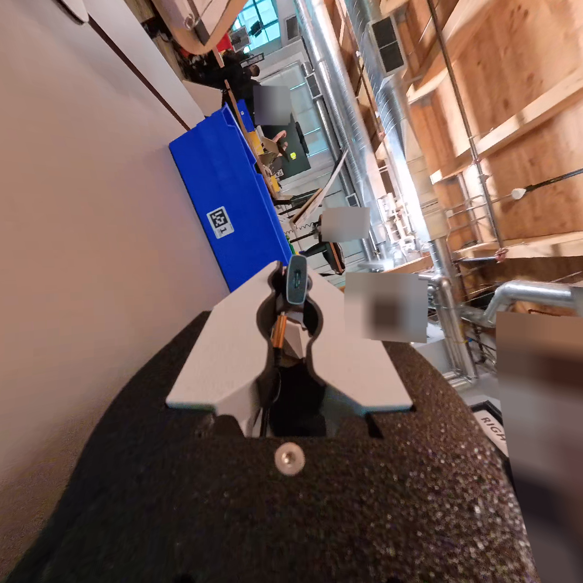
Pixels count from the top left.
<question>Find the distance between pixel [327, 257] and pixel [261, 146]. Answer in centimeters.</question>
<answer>Estimated: 190.1 cm.</answer>
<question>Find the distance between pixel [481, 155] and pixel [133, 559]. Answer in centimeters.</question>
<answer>Estimated: 394.1 cm.</answer>
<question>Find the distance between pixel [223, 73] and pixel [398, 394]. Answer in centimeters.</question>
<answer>Estimated: 415.7 cm.</answer>
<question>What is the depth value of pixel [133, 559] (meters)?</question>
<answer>It's 0.038 m away.</answer>
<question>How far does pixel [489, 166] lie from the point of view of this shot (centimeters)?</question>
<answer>About 316.3 cm from the camera.</answer>
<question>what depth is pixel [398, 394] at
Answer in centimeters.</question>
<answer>It's 6.7 cm away.</answer>
